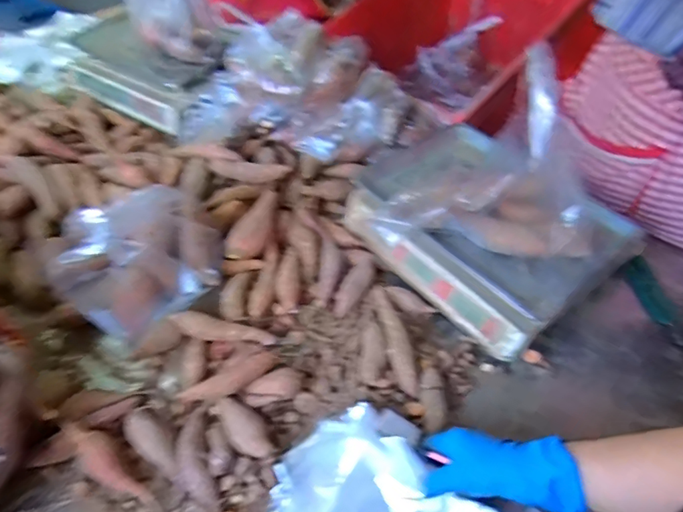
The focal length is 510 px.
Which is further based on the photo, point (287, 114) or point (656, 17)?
point (287, 114)

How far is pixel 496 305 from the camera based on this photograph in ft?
2.048

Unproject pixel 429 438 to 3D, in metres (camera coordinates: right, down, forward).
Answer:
(0.093, 0.193, 0.536)

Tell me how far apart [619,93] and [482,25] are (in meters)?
0.814

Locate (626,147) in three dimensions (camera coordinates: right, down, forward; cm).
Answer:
(42.2, -16.1, 75.1)

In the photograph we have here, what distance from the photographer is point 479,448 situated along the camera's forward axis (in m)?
0.495

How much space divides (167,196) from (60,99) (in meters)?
0.568

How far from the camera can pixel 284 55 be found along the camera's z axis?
83.1 centimetres

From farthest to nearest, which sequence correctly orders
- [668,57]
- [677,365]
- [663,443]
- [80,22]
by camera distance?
[80,22] > [677,365] > [668,57] > [663,443]

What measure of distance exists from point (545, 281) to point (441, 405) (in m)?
0.197

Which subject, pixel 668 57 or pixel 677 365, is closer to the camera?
pixel 668 57

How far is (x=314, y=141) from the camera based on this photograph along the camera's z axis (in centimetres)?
88.5

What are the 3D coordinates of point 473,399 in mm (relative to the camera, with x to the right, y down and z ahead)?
(163, 178, 628)

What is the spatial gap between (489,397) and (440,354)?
0.079m

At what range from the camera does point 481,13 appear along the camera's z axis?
4.732 feet

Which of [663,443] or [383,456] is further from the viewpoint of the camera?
[383,456]

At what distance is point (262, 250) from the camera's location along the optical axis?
736 millimetres

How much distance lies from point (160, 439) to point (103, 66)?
2.681 ft

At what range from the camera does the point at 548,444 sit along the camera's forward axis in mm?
452

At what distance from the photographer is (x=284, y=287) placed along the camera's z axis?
2.318ft

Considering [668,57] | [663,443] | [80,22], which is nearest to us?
[663,443]

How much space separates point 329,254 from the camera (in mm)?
748

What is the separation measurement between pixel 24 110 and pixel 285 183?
56.1 cm
